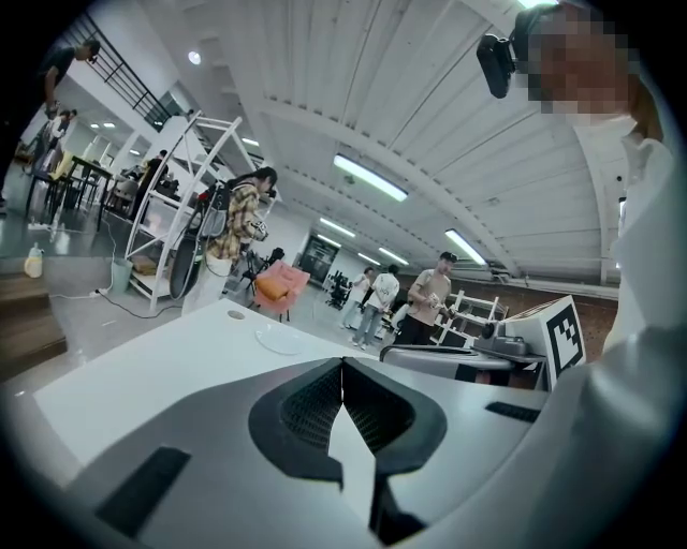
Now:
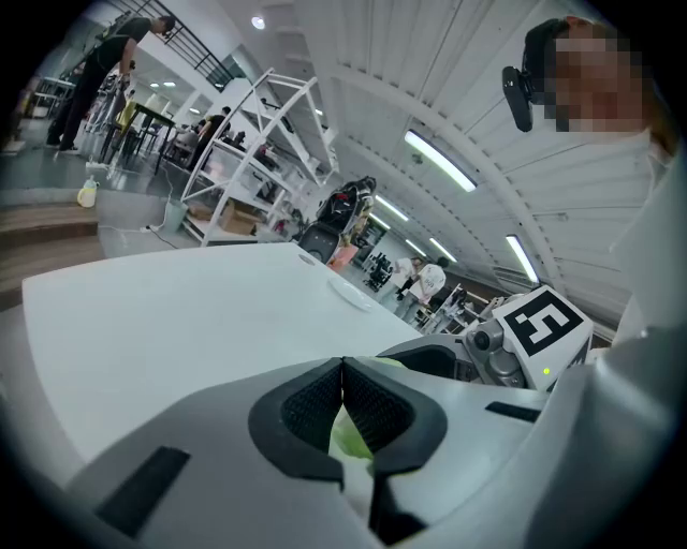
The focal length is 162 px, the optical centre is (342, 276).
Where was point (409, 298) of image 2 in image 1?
[369, 310]
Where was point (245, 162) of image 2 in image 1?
[180, 212]
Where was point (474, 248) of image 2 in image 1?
[421, 248]
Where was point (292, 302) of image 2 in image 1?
[213, 368]
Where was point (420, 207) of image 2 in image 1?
[363, 222]
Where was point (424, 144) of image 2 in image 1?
[353, 165]
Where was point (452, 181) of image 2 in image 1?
[385, 194]
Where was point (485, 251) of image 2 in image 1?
[431, 248]
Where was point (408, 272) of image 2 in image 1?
[365, 284]
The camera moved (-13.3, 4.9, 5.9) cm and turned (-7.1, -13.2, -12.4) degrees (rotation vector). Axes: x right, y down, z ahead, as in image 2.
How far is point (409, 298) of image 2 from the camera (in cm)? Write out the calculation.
Same point in image 1: (369, 310)
Lens distortion: small
Corrected for the turn = (369, 310) rotated by (7.1, 13.2, 12.4) degrees = (402, 300)
Disparity in x = 402 − 409 = -7 px, too small to triangulate
Depth ≈ 272.4 cm
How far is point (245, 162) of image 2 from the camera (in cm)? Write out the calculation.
Same point in image 1: (180, 212)
Lens distortion: too large to triangulate
Depth ≈ 110.4 cm
